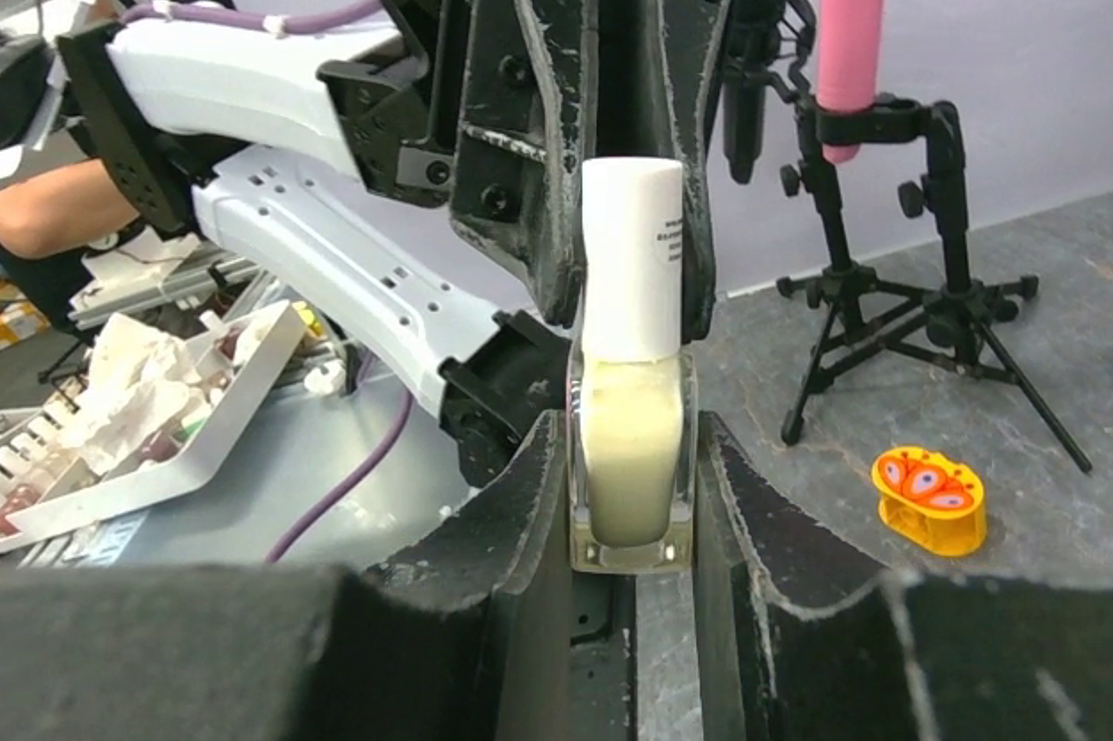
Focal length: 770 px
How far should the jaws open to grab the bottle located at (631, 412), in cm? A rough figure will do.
2 centimeters

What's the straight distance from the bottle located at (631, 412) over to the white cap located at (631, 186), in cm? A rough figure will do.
3 centimeters

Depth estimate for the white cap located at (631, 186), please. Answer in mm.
119 millimeters

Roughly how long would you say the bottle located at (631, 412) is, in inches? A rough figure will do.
3 inches

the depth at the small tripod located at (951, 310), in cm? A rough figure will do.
48 centimeters

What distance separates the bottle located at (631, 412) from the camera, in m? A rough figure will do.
0.12 meters

